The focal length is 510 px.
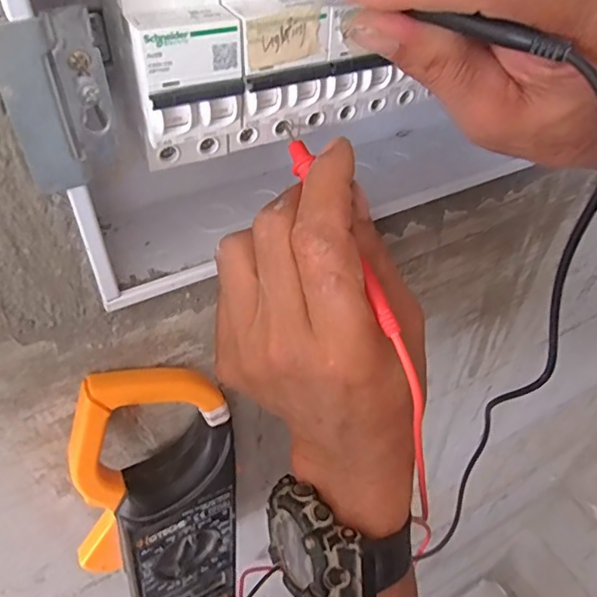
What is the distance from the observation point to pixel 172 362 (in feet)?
0.90

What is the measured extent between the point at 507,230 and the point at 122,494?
294 millimetres

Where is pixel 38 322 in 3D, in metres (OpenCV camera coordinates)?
(-0.111, 0.008, 0.218)

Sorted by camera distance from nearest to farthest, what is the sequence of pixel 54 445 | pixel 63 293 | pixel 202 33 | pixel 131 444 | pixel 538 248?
1. pixel 202 33
2. pixel 63 293
3. pixel 54 445
4. pixel 131 444
5. pixel 538 248

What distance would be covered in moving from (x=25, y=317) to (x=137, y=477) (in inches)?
4.87

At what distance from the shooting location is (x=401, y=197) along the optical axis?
11.35 inches

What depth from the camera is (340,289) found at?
19.1 centimetres

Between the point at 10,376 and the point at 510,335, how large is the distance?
40.7cm

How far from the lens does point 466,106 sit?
182 mm

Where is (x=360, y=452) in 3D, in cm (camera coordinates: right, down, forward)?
(2.7, 6.7, 24.3)

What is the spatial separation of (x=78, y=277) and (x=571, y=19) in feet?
0.66

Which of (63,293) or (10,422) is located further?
(10,422)

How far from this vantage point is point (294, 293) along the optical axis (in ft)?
0.67

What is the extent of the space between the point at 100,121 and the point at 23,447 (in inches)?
6.82

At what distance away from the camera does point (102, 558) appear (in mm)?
308

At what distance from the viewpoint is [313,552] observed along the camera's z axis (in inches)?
9.76

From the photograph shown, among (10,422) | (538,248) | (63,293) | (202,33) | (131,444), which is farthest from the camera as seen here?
(538,248)

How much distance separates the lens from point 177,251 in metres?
0.26

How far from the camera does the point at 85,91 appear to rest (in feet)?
0.55

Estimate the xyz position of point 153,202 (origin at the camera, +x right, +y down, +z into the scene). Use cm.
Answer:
(-8.3, -5.7, 28.4)

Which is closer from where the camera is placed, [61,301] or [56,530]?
[61,301]

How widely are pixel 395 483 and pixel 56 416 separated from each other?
0.17 m

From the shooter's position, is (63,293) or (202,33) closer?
(202,33)
